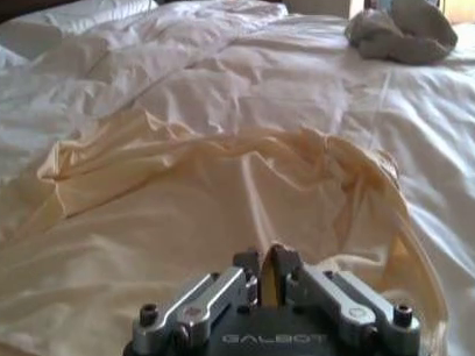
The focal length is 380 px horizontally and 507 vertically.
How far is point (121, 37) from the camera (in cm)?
128.3
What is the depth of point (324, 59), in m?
1.266
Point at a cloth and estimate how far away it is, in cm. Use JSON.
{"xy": [384, 35], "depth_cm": 123.5}
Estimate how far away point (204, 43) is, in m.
1.354
